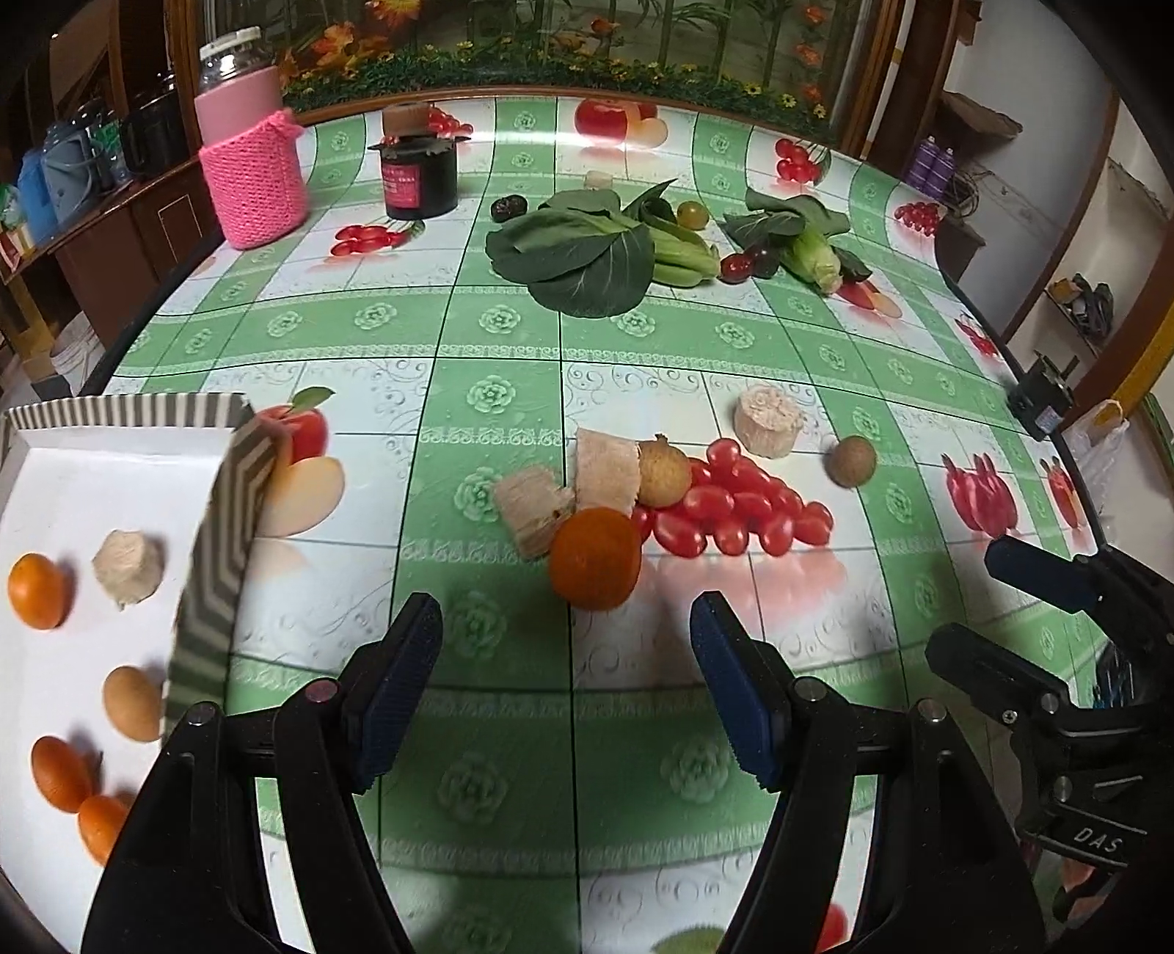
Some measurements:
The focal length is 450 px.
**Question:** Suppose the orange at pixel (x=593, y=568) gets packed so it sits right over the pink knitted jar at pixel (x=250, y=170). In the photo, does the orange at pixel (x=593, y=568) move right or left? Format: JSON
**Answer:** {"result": "left"}

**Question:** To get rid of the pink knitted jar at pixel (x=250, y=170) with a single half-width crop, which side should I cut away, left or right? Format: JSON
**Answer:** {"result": "left"}

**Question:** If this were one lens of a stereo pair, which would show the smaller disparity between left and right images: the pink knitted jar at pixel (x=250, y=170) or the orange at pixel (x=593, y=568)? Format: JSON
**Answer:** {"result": "the pink knitted jar"}

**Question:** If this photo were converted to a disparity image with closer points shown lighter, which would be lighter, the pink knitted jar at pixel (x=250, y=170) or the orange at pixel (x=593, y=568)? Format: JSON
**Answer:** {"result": "the orange"}

